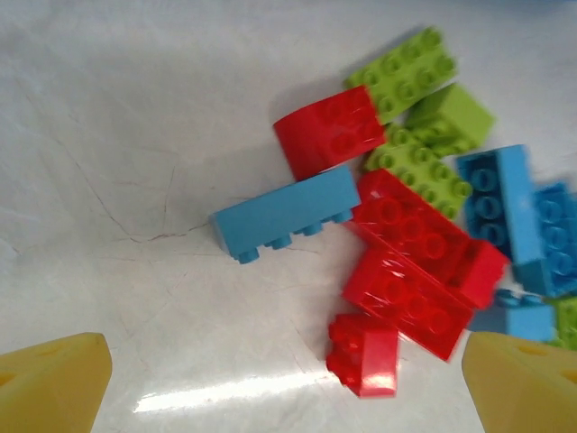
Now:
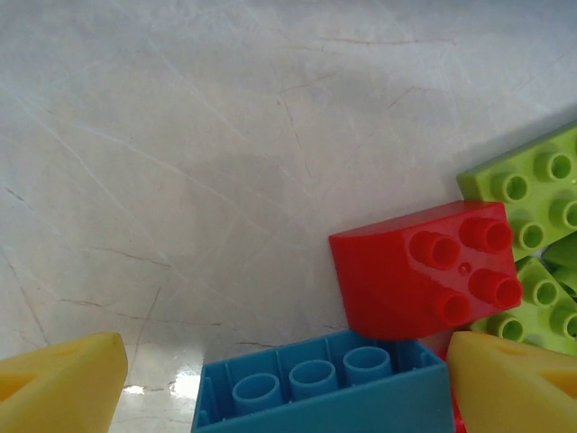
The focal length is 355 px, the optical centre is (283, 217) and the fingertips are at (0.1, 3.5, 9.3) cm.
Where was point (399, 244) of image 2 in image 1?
[311, 115]
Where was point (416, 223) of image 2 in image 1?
[319, 102]
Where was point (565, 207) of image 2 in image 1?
[402, 86]
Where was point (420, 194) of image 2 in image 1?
[322, 94]
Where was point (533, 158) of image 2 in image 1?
[380, 63]
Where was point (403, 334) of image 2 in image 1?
[323, 166]
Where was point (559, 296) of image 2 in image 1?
[410, 141]
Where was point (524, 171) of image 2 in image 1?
[376, 70]
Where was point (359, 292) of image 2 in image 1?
[295, 150]
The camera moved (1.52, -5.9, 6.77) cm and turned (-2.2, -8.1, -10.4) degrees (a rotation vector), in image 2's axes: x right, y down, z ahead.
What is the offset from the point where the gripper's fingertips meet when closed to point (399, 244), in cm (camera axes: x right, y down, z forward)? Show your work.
Same point in image 1: (311, 115)
Lens distortion: small
Without the rotation = (311, 115) rotated by (2.2, 8.1, 10.4) degrees = (383, 109)
Parallax in y = 109 - 244 = -135 px
Pixels from centre = 109 - 217 = -108 px
Depth = (focal length * move down - pixels from centre * move ahead) / parallax = (355 * (-5.9) - (-108) * 6.77) / (-135) = (-2094.5 - (-731.16)) / (-135) = -1363.34 / (-135) = 10.1 cm
Right of the camera = (x - centre x) * depth / focal length = (399 - 283) * 10.1 / 355 = 3.3 cm
Down from the camera = (y - centre y) * depth / focal length = (244 - 217) * 10.1 / 355 = 0.8 cm
From the fingertips = (right, down, depth) - fingertips = (3.3, 0.8, 10.1) - (0.1, 3.5, 9.3) = (3.2, -2.7, 0.8) cm
If I closed now, would that point be between the fingertips? no
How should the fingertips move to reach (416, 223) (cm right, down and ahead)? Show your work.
Same point in image 1: (319, 102)
Lens distortion: small
Without the rotation = (319, 102) rotated by (2.2, 8.1, 10.4) degrees = (394, 97)
Parallax in y = 97 - 223 = -126 px
Pixels from centre = 97 - 217 = -120 px
Depth = (focal length * move down - pixels from centre * move ahead) / parallax = (355 * (-5.9) - (-120) * 6.77) / (-126) = (-2094.5 - (-812.4)) / (-126) = -1282.1 / (-126) = 10.2 cm
Right of the camera = (x - centre x) * depth / focal length = (416 - 283) * 10.2 / 355 = 3.8 cm
Down from the camera = (y - centre y) * depth / focal length = (223 - 217) * 10.2 / 355 = 0.2 cm
From the fingertips = (right, down, depth) - fingertips = (3.8, 0.2, 10.2) - (0.1, 3.5, 9.3) = (3.7, -3.3, 0.9) cm
If I closed now, would that point be between the fingertips? no
